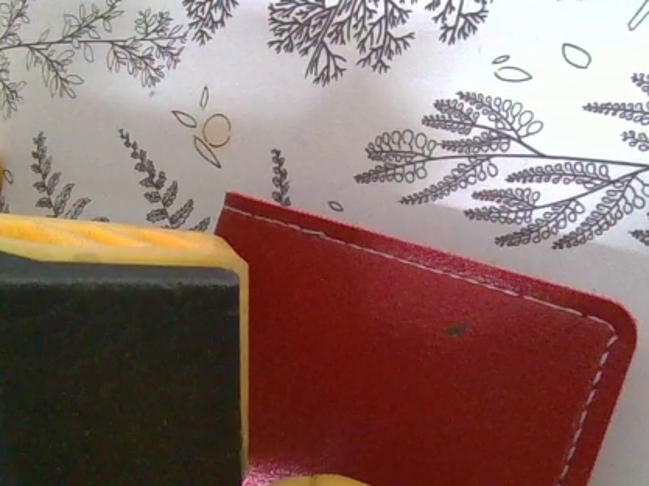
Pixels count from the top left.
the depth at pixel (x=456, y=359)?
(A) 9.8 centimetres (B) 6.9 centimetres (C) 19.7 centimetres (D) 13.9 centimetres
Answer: A
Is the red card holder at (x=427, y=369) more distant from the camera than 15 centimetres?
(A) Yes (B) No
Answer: B
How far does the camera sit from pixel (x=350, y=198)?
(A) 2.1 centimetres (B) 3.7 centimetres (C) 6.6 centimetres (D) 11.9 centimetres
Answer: D
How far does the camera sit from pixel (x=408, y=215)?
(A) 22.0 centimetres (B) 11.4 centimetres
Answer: B
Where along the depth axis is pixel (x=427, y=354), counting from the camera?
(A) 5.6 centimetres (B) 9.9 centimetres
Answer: B
